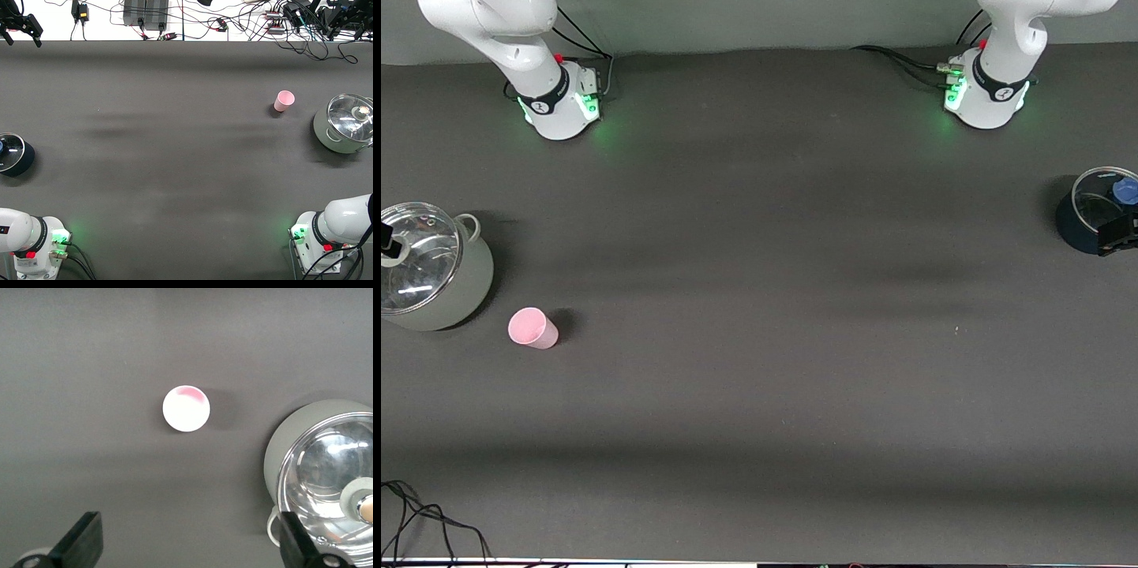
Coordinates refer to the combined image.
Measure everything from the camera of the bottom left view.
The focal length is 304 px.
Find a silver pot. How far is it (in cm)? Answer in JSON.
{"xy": [285, 438], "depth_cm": 49.7}
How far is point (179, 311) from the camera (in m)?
0.547
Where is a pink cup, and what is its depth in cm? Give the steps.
Position in the image: (185, 409)
Edge pixels: (162, 408), (210, 408)
Apparent span = 210 - 162 = 48 px
Real span ~ 8.1 cm
Distance = focal length * real span / apparent span = 304 * 8.1 / 48 = 51.3 cm
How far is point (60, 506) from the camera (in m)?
0.619
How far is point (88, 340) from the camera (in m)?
0.560
